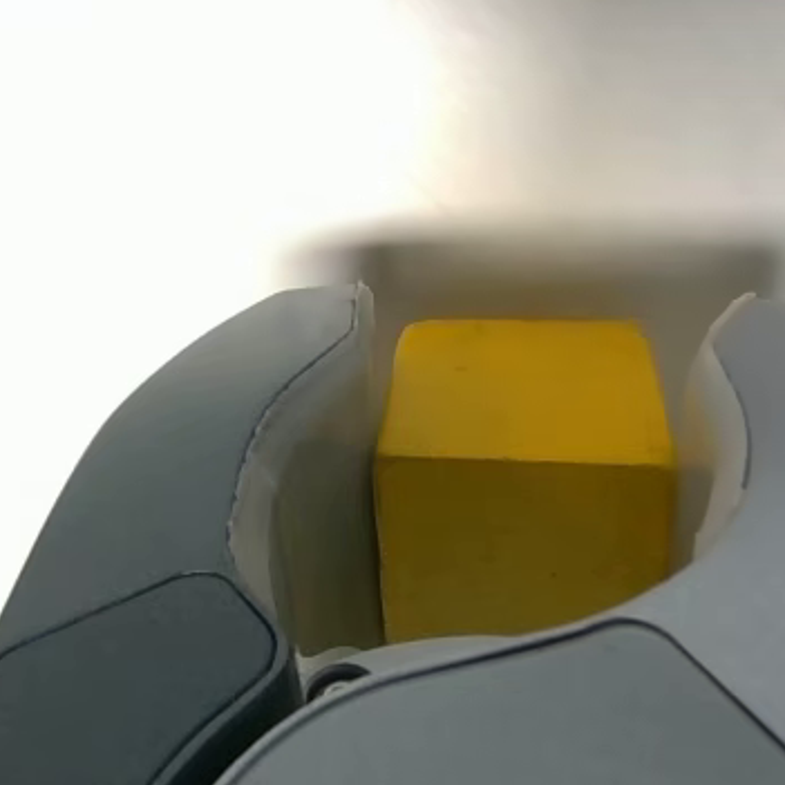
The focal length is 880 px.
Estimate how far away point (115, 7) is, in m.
0.14
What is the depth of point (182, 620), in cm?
7.2
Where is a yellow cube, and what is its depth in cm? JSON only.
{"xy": [524, 468], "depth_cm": 11.4}
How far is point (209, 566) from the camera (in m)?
0.08
